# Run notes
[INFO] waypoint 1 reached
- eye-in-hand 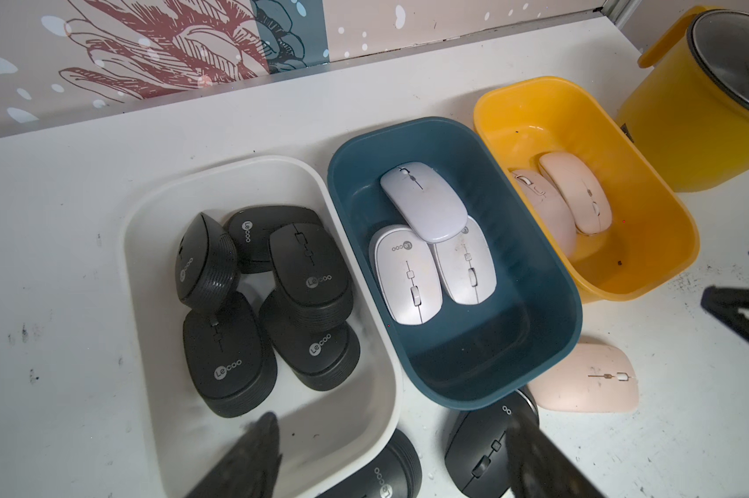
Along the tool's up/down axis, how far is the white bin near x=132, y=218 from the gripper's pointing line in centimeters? up by 0.9
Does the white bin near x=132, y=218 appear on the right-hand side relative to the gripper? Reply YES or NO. NO
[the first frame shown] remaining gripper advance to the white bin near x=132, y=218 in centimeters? 15.7
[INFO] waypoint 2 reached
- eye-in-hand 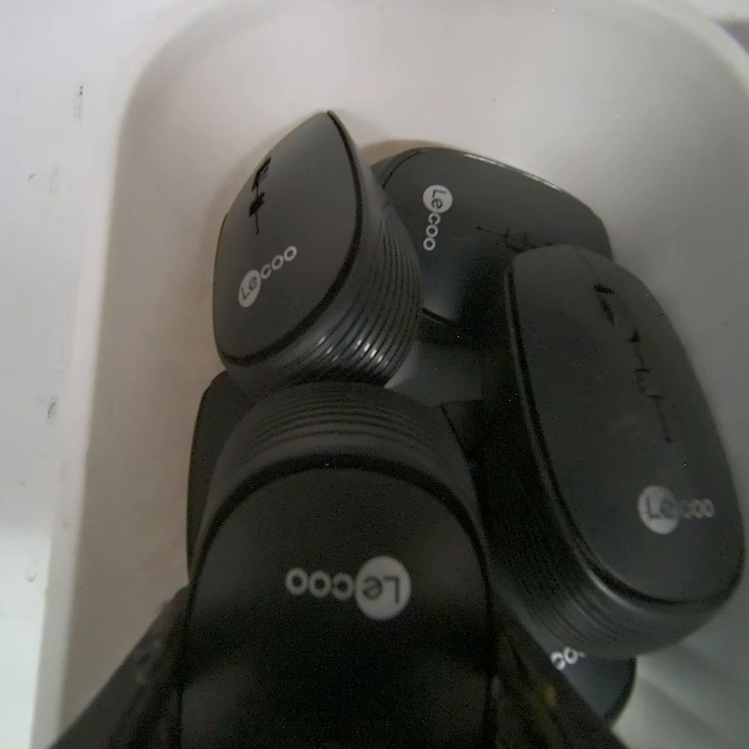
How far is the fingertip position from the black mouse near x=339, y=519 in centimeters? 3.5
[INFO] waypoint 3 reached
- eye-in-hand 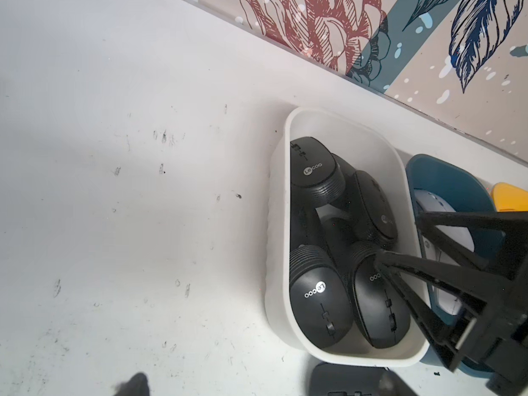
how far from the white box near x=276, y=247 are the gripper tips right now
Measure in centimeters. 16.5
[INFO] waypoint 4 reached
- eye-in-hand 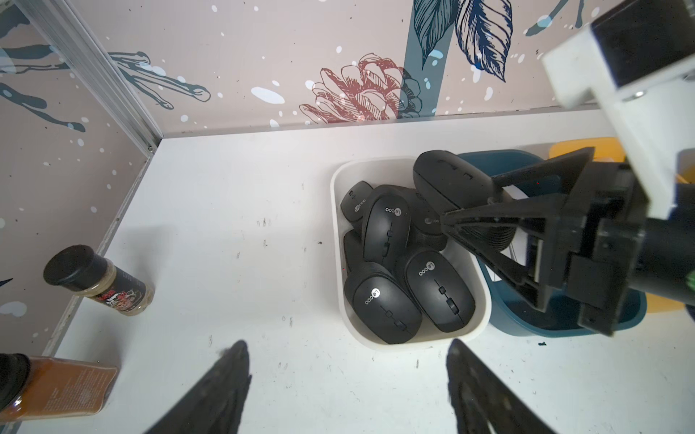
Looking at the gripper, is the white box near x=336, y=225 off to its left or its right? left
